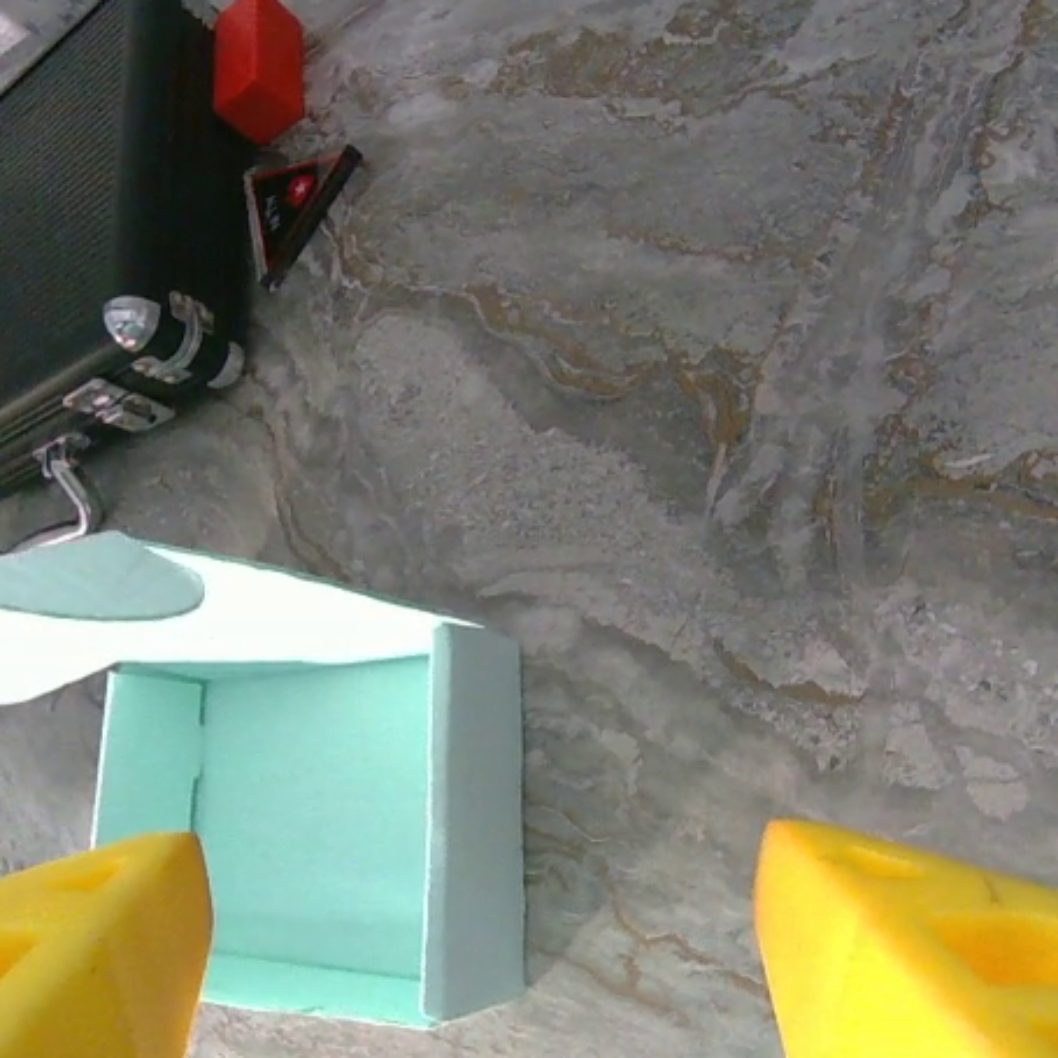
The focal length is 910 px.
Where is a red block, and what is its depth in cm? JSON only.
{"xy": [261, 36], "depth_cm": 40.9}
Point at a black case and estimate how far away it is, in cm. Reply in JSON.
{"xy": [43, 298], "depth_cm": 38.4}
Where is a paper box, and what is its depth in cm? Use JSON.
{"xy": [326, 728], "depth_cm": 31.8}
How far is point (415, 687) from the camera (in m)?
0.300
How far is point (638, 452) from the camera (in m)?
0.275
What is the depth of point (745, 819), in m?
0.231
